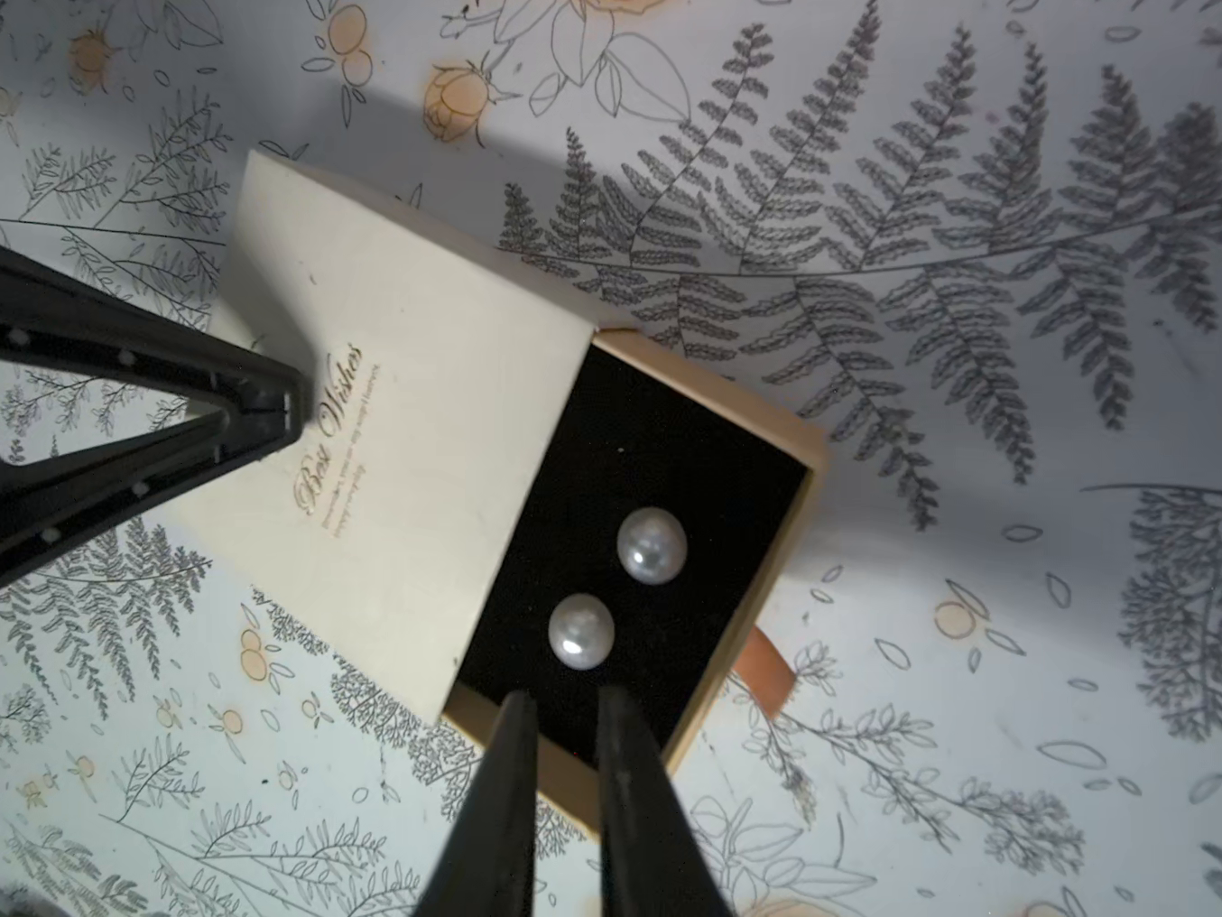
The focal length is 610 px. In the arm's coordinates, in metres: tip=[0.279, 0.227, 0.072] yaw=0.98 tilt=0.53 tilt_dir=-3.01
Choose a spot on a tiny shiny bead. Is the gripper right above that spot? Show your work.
Tiny shiny bead: at (579, 629)
Spot straight below the gripper: (616, 641)
Offset right in the image ≈ -0.007 m
Offset up in the image ≈ 0.003 m
Image right, in the arm's axes = (cos(yaw), sin(yaw)) = (cos(0.98), sin(0.98)) = (0.557, 0.830)
Image up, in the arm's axes = (-sin(yaw), cos(yaw)) = (-0.830, 0.557)
Move = offset right * image right + offset up * image up = -0.007 * (0.557, 0.830) + 0.003 * (-0.830, 0.557) = (-0.006, -0.004) m
Target = tip + move = (0.279, 0.227) + (-0.006, -0.004) = (0.273, 0.223) m
Distance to move = sqrt((-0.006)^2 + (-0.004)^2) = 0.007 m
Lined up (within 0.02 m)? 0.007 < 0.02, so yes
